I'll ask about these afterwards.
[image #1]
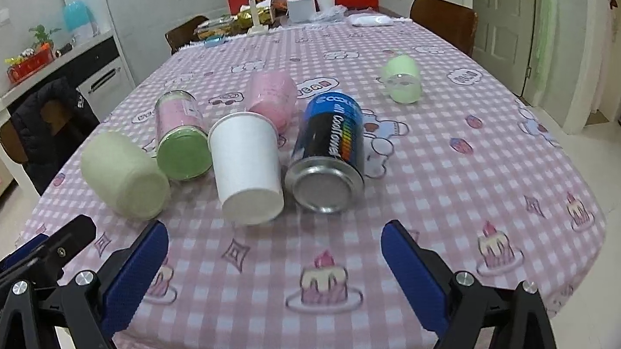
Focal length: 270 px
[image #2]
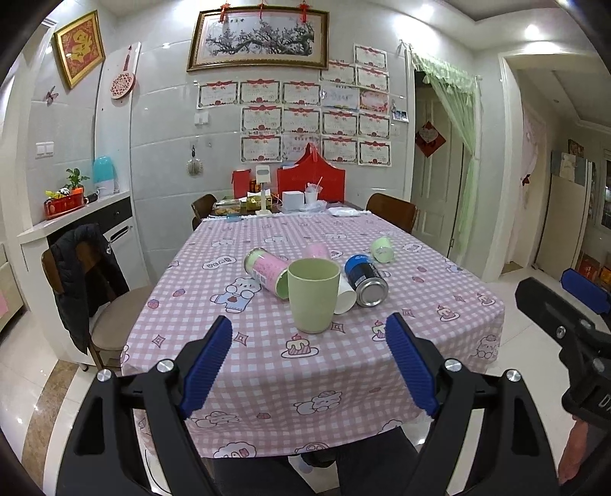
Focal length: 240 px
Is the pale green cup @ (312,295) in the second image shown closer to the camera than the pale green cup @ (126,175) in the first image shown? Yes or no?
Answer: no
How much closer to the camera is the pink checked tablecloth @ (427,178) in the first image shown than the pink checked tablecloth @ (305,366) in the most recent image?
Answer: 6.4 cm
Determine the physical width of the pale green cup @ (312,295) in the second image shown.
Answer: ~7.3 cm
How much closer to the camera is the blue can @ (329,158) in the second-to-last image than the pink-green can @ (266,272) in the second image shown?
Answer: 25.5 cm
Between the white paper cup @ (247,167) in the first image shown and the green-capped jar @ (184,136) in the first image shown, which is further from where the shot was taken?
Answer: the green-capped jar
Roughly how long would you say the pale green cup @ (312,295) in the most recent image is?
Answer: ~12.4 cm
